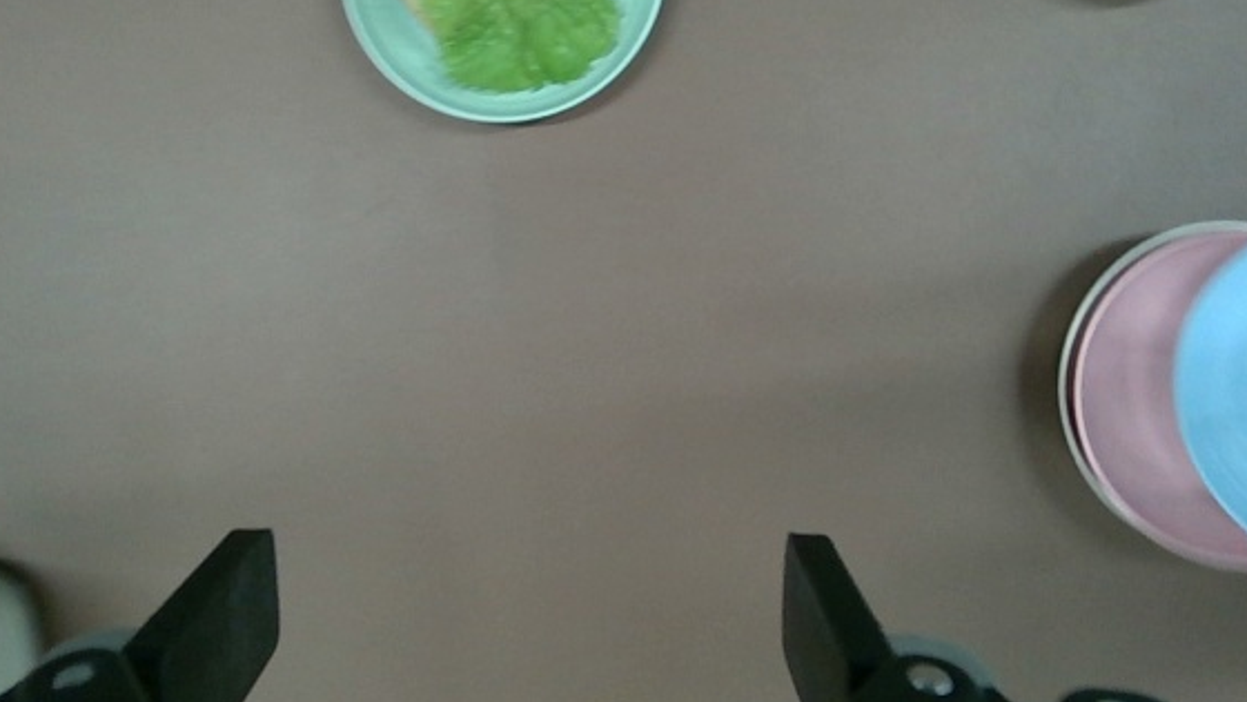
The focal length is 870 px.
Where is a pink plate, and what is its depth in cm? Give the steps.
Pixel: (1134, 460)
Opposite edges: (1159, 237), (1182, 555)
Apparent size = √((1182 − 1159)² + (555 − 237)²) = 319 px
Actual size ≈ 19.1 cm
Depth = focal length × actual size ÷ apparent size = 870 × 19.1 ÷ 319 = 52.1 cm
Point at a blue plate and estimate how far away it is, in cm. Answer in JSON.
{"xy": [1232, 351], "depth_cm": 46.5}
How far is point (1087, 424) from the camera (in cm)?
51.8
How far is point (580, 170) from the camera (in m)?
0.553
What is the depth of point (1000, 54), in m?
0.546
